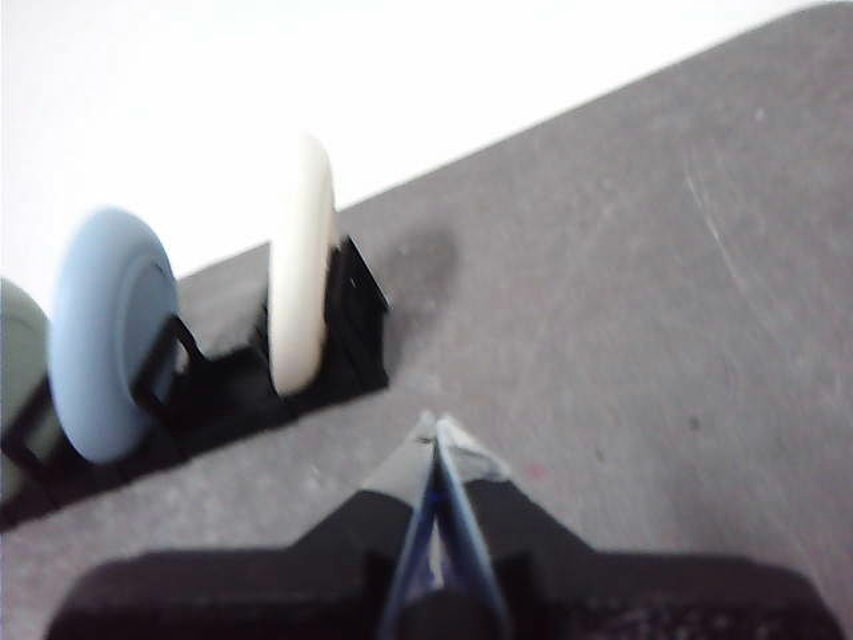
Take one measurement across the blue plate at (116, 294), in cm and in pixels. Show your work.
Actual span ≈ 18.3 cm
Edge pixels: (82, 455), (134, 217)
Span in the image = √((134 - 82)² + (455 - 217)²) = 244 px
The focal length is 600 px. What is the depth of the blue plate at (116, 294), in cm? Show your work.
Distance from the camera = focal length × actual span / span in the image = 600 × 18.3 / 244 = 45.0 cm
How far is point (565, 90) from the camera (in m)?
0.74
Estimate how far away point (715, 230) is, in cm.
44.4
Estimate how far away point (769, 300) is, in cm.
37.0
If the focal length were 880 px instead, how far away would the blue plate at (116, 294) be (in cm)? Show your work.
Distance from the camera = focal length × actual span / span in the image = 880 × 18.3 / 244 = 66.0 cm
